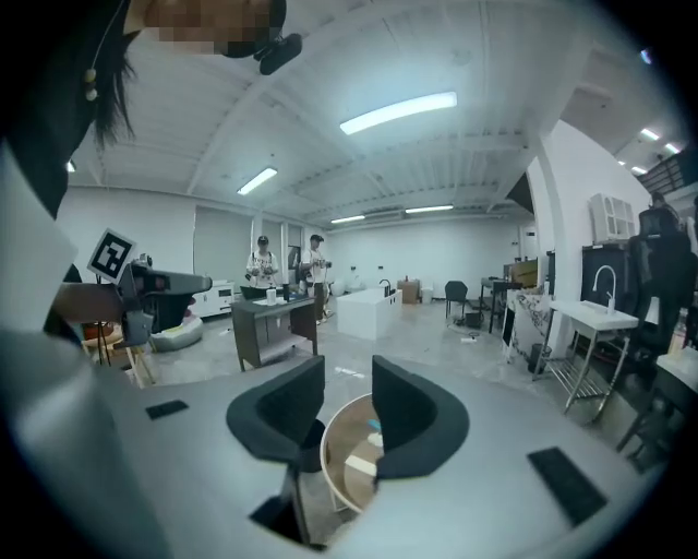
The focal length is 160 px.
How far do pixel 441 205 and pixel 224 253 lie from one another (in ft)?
17.261

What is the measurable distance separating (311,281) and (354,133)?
2.379m

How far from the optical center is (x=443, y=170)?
2.422 meters

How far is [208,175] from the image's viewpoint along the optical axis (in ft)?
7.024

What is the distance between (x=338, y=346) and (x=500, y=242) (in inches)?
188.13

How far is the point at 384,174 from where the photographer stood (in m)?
2.753

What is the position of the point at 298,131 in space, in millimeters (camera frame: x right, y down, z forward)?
(-628, -1850, 1632)

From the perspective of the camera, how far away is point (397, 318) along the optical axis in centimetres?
304.1

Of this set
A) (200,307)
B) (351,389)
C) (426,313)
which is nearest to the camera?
(351,389)

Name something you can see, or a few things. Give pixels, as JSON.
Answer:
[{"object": "table", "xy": [327, 459]}]

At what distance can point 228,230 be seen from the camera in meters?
3.435

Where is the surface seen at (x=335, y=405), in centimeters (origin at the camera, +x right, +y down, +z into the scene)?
(-9.6, 99.2, 108.1)

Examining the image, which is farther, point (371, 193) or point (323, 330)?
point (371, 193)

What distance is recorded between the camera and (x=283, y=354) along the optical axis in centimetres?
182.0

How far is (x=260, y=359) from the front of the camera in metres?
1.183

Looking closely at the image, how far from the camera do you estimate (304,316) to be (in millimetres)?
1858

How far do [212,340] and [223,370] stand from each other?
948 mm

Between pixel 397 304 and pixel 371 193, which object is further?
pixel 371 193
